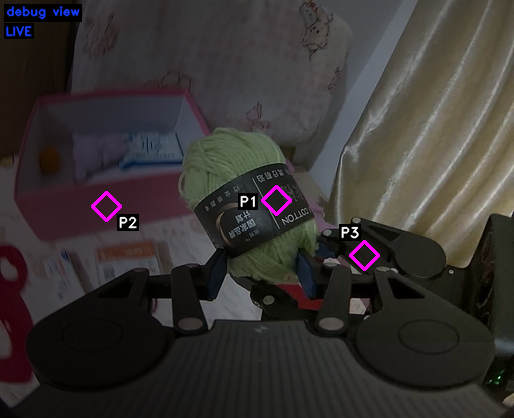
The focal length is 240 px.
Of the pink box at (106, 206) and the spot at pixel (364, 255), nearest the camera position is the spot at pixel (364, 255).
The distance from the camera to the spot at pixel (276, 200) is 0.149 metres.
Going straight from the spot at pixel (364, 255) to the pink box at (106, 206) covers 0.285 metres.
